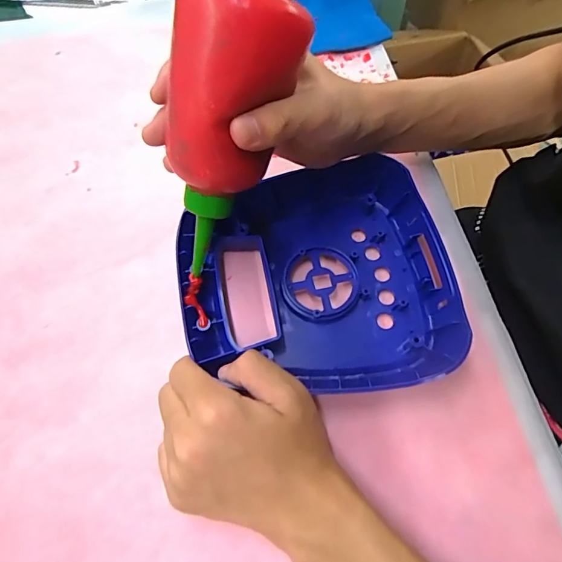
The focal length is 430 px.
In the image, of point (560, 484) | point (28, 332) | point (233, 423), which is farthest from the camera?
point (28, 332)

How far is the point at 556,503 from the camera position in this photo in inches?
10.30

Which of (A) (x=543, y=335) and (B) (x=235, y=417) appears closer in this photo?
(B) (x=235, y=417)

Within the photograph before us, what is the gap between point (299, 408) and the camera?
9.02 inches

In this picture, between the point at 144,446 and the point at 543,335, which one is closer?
the point at 144,446

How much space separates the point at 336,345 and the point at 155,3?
1.303 ft

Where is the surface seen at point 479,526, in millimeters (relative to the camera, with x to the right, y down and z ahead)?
(120, 148, 257)

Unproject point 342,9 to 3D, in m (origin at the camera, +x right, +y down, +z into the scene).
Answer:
(0.063, -0.279, 0.438)

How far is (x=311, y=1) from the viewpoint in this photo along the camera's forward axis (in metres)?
0.444

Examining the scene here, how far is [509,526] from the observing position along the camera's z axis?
25.7 cm

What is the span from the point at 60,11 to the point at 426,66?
0.974 m

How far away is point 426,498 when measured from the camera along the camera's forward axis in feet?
0.863

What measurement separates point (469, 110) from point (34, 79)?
38.7cm

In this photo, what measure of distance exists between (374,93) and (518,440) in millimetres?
245

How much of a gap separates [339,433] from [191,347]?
108 mm

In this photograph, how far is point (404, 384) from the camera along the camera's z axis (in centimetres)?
25.6

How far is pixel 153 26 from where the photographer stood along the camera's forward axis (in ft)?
1.423

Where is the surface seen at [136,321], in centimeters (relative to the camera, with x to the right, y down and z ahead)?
(-10.4, 2.9, 30.7)

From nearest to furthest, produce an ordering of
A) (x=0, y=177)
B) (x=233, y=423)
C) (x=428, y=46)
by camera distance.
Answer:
1. (x=233, y=423)
2. (x=0, y=177)
3. (x=428, y=46)

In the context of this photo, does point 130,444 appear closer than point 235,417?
No

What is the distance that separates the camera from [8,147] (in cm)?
37.0

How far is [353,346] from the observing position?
297 mm

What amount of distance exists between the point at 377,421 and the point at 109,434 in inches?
6.86
